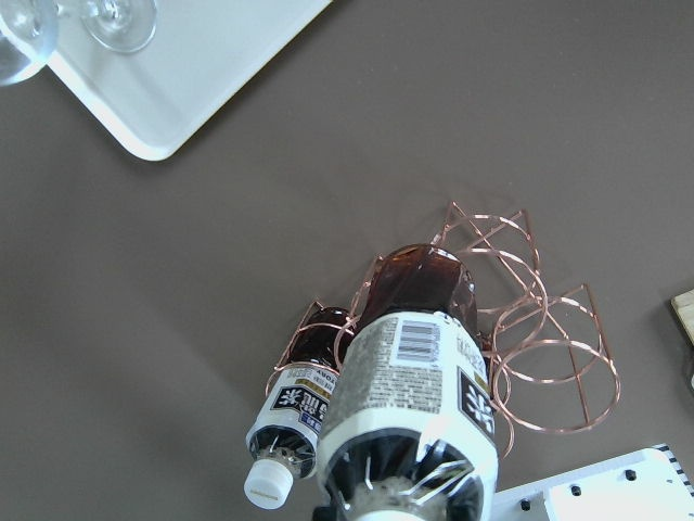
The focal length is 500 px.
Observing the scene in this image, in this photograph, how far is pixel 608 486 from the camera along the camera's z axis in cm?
54.4

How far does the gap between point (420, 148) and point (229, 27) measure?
183 millimetres

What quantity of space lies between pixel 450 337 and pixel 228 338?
0.410 meters

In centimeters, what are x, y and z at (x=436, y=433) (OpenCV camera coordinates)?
(2.7, 5.4, 15.5)

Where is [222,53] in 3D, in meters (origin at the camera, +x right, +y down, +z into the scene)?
(-0.104, -0.170, 0.415)

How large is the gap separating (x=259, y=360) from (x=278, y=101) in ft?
0.958

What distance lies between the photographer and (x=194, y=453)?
67.0cm

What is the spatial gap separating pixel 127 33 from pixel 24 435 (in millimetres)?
605

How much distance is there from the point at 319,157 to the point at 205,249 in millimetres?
159

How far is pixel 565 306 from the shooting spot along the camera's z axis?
47.2 centimetres

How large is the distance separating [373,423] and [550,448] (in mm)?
482

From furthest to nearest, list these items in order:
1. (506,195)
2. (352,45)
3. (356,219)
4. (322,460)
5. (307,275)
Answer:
(307,275) → (356,219) → (506,195) → (352,45) → (322,460)

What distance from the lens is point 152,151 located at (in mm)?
464

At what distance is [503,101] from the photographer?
396 mm

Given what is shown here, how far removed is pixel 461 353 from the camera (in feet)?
0.630

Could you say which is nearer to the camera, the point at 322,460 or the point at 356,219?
the point at 322,460

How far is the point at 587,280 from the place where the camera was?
456mm

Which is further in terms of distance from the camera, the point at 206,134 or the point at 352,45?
the point at 206,134

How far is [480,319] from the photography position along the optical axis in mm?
496

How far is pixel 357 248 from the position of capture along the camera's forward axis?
481mm

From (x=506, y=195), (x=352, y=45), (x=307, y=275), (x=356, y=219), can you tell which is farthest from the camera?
(x=307, y=275)

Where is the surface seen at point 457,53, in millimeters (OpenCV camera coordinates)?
(84, -158, 386)

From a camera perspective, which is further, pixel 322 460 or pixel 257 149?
pixel 257 149
